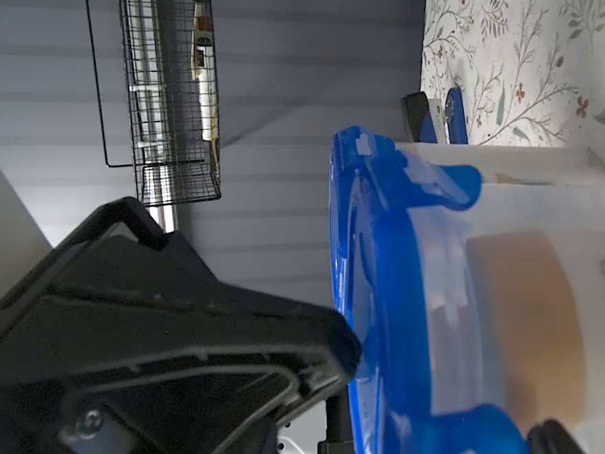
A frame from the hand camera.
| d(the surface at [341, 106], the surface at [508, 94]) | 15 inches |
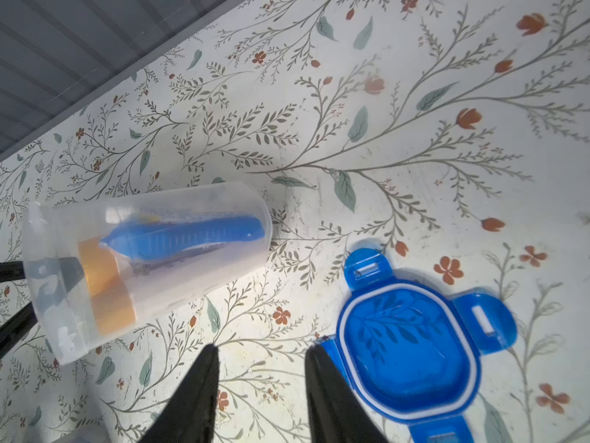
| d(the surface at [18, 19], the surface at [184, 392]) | 18 inches |
